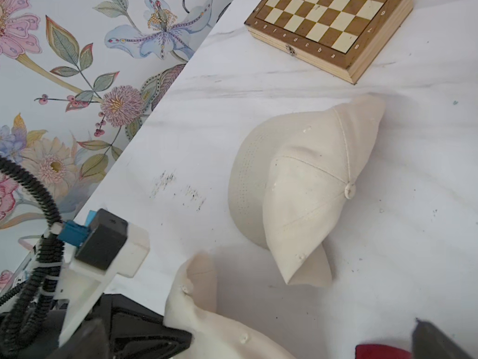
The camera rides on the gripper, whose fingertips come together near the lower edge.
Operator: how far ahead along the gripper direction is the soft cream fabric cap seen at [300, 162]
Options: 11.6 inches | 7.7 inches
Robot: 7.7 inches
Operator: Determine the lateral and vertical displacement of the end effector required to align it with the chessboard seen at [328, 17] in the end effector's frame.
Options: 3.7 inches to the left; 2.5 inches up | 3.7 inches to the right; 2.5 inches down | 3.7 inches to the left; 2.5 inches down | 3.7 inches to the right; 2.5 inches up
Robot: 3.7 inches to the right; 2.5 inches up
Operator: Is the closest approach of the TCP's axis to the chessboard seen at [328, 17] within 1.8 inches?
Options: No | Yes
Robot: No
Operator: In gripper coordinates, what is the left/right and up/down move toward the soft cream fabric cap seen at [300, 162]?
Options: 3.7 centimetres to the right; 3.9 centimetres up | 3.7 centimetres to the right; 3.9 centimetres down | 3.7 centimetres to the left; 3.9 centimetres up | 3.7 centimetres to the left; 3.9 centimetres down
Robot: 3.7 centimetres to the right; 3.9 centimetres down
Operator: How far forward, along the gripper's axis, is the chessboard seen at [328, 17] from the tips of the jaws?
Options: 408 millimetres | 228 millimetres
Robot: 408 millimetres
